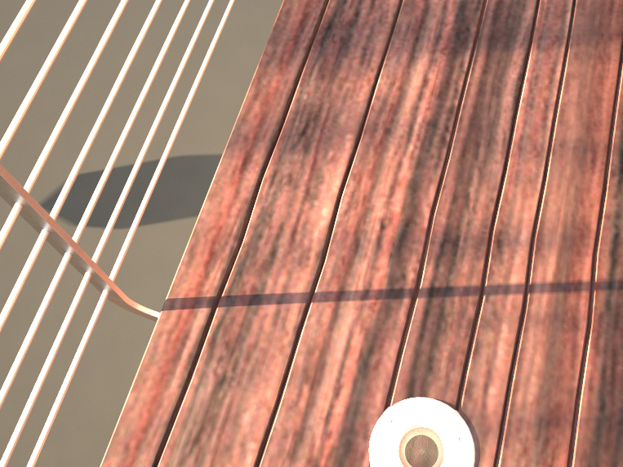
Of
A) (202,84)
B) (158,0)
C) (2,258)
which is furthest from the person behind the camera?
(202,84)

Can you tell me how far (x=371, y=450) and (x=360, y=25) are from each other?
0.89m

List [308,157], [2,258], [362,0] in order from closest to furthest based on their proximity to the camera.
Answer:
[308,157]
[362,0]
[2,258]

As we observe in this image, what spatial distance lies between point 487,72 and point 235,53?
10828mm

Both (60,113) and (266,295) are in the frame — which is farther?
(60,113)

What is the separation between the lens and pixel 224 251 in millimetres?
1373

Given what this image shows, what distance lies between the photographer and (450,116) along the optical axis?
4.76 ft

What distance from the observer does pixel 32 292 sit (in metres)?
10.7

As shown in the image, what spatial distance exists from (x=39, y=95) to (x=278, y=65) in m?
11.4

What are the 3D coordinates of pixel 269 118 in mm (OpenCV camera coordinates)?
(-86, -236, 1485)

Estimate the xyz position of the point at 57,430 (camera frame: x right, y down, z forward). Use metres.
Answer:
(-3.36, 2.61, 10.01)

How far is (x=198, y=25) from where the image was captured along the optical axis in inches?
54.1

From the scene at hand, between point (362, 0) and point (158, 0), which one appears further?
point (362, 0)

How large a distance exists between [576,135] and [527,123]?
101mm

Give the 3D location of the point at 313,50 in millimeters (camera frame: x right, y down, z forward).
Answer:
(6, -396, 1548)

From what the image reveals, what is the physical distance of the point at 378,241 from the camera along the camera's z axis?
135cm

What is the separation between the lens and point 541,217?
4.41ft

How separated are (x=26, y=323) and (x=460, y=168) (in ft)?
33.6

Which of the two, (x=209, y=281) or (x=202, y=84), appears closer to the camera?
(x=209, y=281)

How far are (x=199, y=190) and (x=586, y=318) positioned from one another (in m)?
10.1

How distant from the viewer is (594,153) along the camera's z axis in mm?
1390

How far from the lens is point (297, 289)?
1.33m

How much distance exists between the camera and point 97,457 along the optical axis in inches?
387
